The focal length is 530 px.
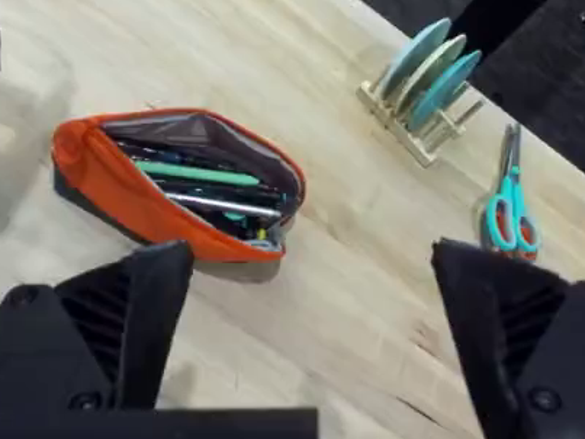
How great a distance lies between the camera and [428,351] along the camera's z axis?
1.846 feet

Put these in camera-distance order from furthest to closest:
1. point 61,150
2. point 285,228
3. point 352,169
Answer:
point 352,169
point 285,228
point 61,150

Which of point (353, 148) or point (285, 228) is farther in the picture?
point (353, 148)

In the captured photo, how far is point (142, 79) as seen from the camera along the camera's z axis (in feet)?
1.85

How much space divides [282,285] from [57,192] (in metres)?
0.23

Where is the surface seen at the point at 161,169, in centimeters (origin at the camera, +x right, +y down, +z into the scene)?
(-11.9, -4.6, 48.8)

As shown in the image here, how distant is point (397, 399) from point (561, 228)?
1.083 ft

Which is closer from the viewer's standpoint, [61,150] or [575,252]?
[61,150]

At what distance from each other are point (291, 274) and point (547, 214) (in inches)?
14.43

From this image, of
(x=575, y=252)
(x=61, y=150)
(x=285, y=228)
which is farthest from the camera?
(x=575, y=252)

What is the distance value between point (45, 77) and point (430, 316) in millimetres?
466

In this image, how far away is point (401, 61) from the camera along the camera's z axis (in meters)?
0.56

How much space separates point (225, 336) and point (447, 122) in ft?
1.23

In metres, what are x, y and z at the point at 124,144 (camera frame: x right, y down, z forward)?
(-0.150, -0.067, 0.479)

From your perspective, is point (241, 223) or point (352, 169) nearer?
point (241, 223)

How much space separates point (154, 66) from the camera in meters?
0.57

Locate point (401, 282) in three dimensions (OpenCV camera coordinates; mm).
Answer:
(120, 69, 580)

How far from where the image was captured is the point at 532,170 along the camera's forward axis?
2.290 ft

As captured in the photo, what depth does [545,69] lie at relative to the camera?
6.908 feet

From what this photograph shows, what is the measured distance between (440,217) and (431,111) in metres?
0.12

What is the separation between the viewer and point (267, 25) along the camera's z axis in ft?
2.10

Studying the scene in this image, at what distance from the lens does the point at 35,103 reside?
518 mm

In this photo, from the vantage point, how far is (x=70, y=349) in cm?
12.9
